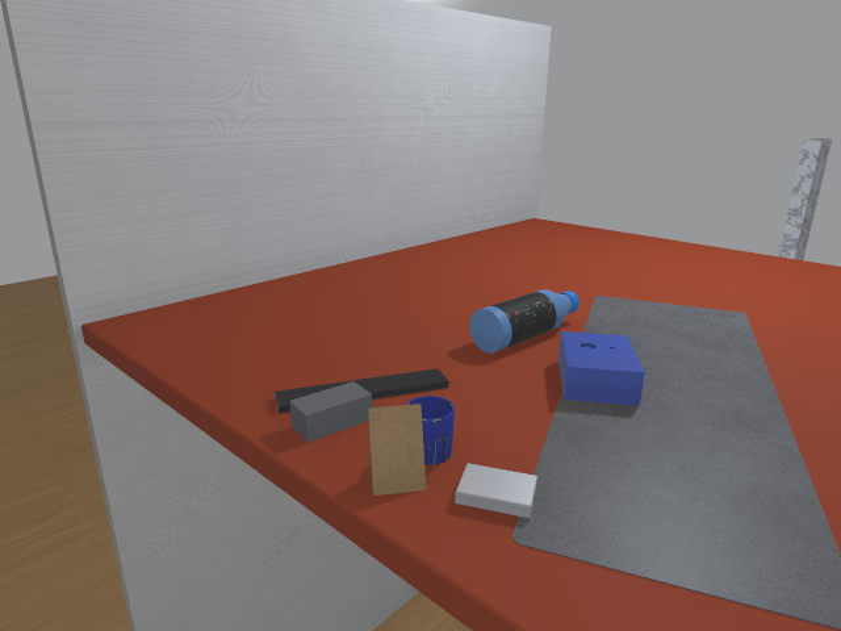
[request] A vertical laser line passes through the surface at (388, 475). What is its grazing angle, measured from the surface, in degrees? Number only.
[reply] 23
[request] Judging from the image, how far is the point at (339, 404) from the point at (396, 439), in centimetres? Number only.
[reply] 9.3
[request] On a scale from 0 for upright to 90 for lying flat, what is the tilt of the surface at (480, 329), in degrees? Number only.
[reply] 0
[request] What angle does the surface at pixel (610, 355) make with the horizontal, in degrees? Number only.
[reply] 0
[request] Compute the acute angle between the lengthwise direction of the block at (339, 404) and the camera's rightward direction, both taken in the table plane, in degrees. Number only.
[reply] 37
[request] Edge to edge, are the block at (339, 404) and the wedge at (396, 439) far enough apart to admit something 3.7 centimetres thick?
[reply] Yes
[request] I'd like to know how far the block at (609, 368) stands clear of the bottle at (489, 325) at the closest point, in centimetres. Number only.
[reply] 4.6
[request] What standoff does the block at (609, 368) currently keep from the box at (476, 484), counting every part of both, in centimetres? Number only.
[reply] 15.5
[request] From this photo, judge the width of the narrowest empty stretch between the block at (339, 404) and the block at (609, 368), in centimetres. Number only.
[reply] 19.5
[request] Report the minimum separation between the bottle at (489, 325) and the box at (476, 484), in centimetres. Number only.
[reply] 23.7
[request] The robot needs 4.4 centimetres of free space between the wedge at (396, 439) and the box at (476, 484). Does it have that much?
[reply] No
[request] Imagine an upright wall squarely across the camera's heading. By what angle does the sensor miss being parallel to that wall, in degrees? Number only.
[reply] 20
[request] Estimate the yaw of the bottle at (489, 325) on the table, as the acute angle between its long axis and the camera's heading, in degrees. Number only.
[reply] 48
